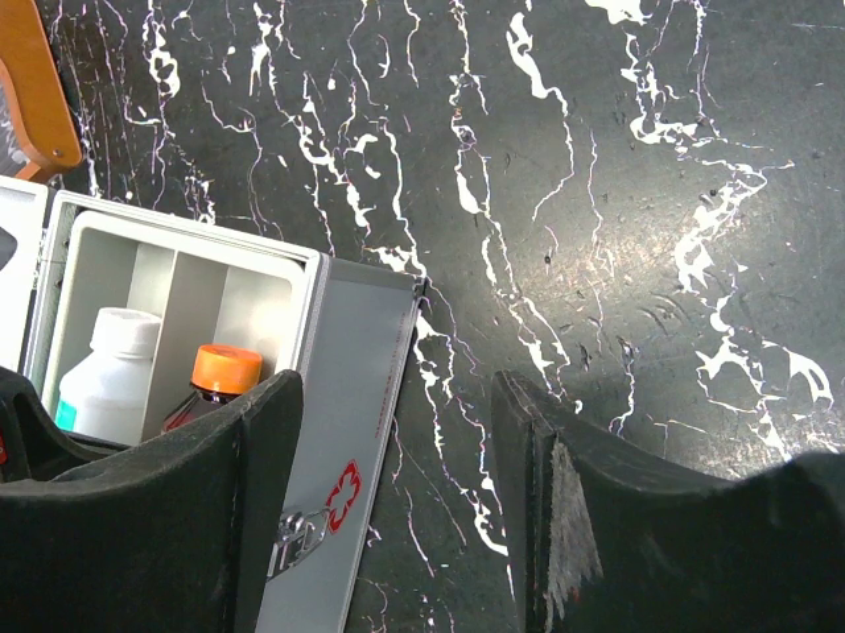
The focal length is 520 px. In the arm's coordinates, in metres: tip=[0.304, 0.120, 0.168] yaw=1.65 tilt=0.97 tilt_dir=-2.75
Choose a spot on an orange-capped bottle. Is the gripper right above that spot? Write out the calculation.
Orange-capped bottle: at (227, 369)
Spot straight below the gripper: (514, 358)
Error right in the picture ≈ -0.099 m
Error up in the picture ≈ -0.003 m
Picture right, in the arm's axes = (cos(yaw), sin(yaw)) = (cos(1.65), sin(1.65)) = (-0.079, 0.997)
Picture up, in the arm's axes = (-sin(yaw), cos(yaw)) = (-0.997, -0.079)
Move = error right × picture right + error up × picture up = -0.099 × (-0.079, 0.997) + (-0.003) × (-0.997, -0.079) = (0.011, -0.098) m
New position = tip + move = (0.304, 0.120) + (0.011, -0.098) = (0.315, 0.022) m
Length of the move = √(0.011² + (-0.098)²) = 0.099 m
Lined up (within 0.02 m)? 0.099 ≥ 0.02, so no
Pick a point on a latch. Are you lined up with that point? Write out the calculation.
Latch: at (300, 533)
Spot straight below the gripper: (514, 358)
Error right in the picture ≈ -0.073 m
Error up in the picture ≈ -0.074 m
Picture right, in the arm's axes = (cos(yaw), sin(yaw)) = (cos(1.65), sin(1.65)) = (-0.079, 0.997)
Picture up, in the arm's axes = (-sin(yaw), cos(yaw)) = (-0.997, -0.079)
Move = error right × picture right + error up × picture up = -0.073 × (-0.079, 0.997) + (-0.074) × (-0.997, -0.079) = (0.080, -0.067) m
New position = tip + move = (0.304, 0.120) + (0.080, -0.067) = (0.384, 0.053) m
Length of the move = √(0.080² + (-0.067)²) = 0.104 m
Lined up (within 0.02 m)? 0.104 ≥ 0.02, so no
